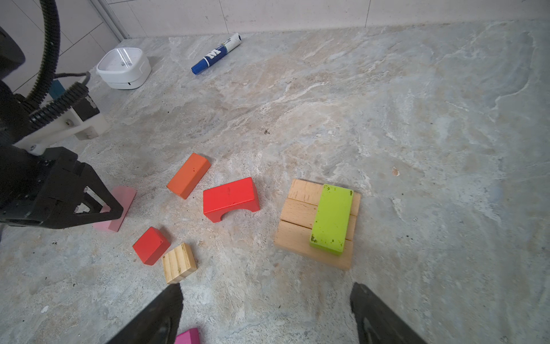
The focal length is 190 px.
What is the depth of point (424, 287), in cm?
16.9
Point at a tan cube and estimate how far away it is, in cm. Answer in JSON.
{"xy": [178, 261], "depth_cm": 21.2}
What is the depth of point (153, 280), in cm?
22.2
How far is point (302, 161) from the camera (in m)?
0.256
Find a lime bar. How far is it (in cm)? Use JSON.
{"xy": [327, 239], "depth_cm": 17.7}
